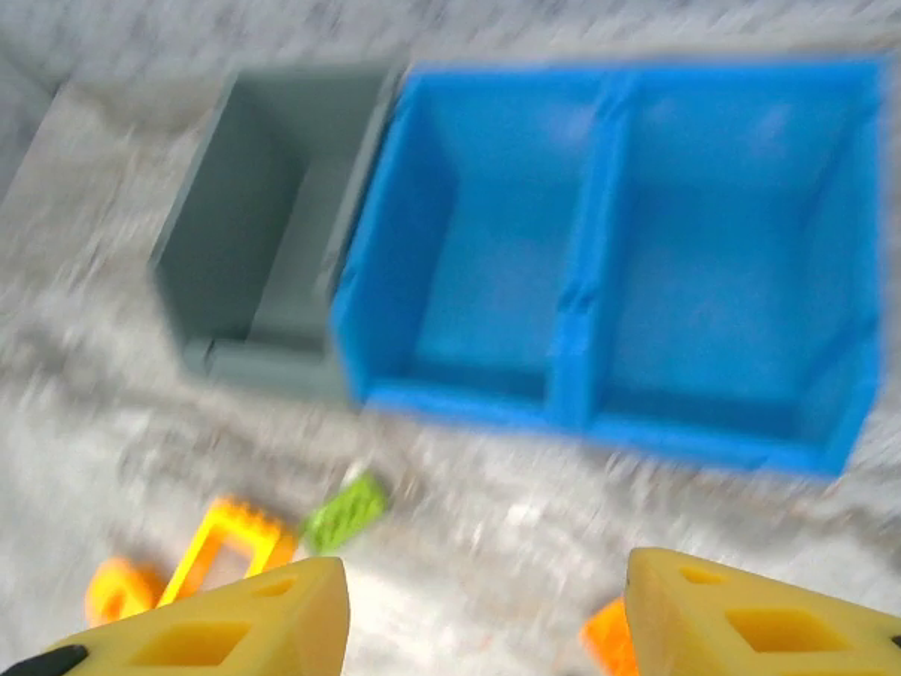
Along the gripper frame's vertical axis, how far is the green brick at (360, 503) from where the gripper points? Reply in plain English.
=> For the arm to point straight at the green brick at (360, 503), its up/down shift in the gripper's own frame is 20.7 centimetres down.
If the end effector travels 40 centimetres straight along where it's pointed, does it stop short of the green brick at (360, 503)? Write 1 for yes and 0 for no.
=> 0
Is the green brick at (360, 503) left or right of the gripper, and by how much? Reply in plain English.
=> Measured left/right from the fingertips, the green brick at (360, 503) sits 8.8 centimetres to the left.
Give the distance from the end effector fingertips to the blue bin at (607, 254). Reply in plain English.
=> The Euclidean distance from the gripper fingertips to the blue bin is 28.8 centimetres.
